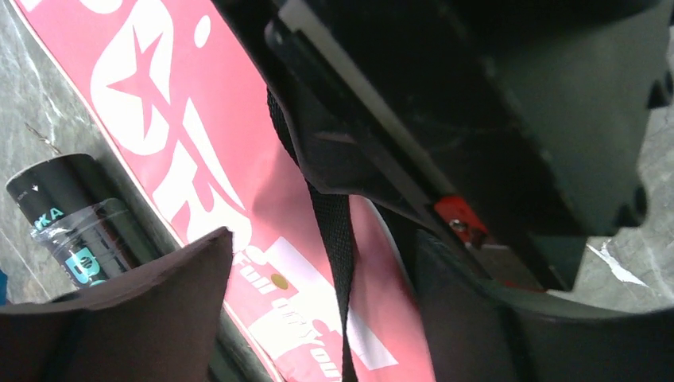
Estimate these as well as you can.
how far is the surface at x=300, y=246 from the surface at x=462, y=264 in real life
8.6 cm.
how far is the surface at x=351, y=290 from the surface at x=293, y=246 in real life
3.5 cm.
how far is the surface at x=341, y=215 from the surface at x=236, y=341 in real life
24.1 cm.
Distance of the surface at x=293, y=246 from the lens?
16.7 cm.
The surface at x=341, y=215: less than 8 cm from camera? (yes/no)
No.
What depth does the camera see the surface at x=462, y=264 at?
9.9 cm.
